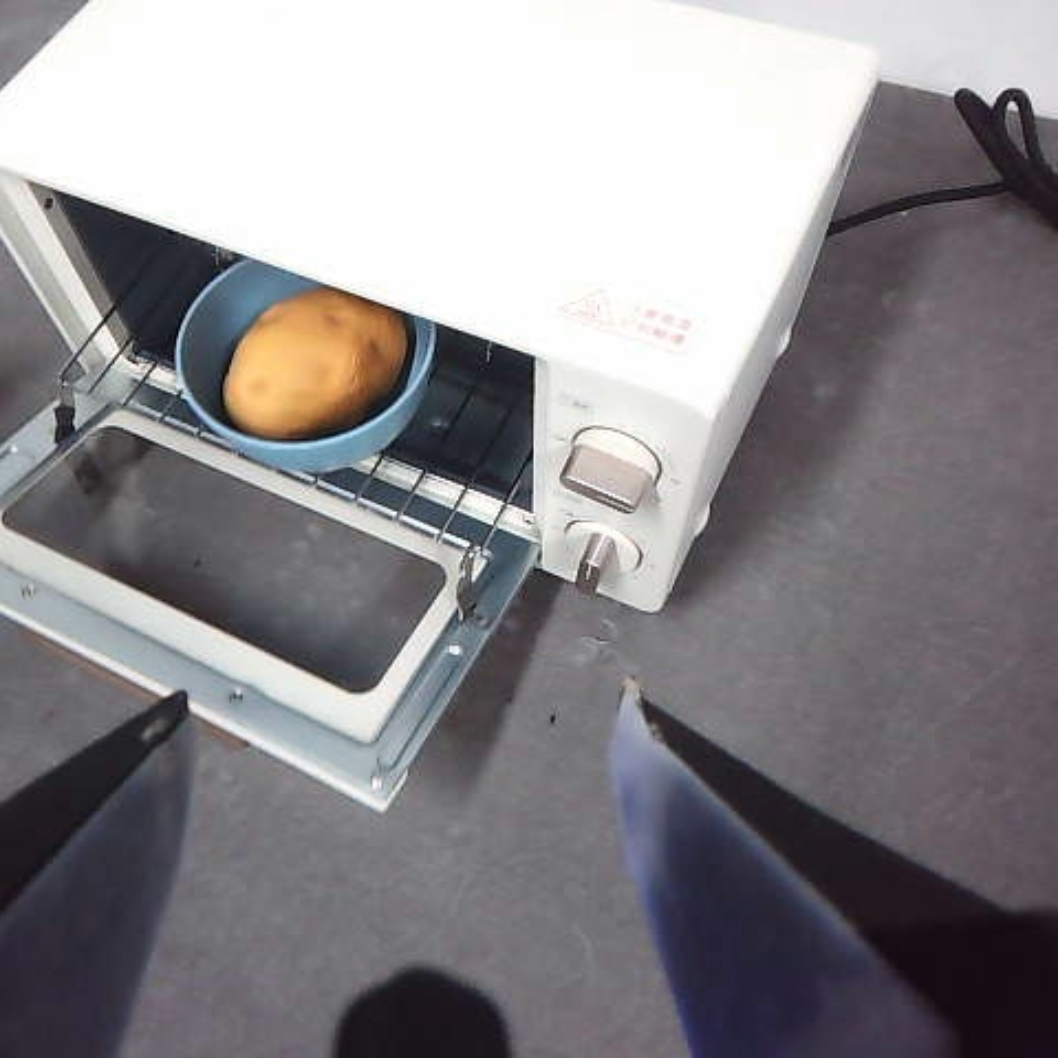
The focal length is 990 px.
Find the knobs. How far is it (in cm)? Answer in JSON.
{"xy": [607, 468], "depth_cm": 38.6}
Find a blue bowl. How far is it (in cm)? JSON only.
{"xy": [311, 455], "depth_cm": 42.1}
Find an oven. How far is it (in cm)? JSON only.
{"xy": [430, 265], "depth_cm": 38.1}
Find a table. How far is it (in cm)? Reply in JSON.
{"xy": [915, 664], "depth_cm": 49.7}
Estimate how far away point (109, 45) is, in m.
0.469
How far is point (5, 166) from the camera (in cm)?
43.5
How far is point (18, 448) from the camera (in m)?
0.560
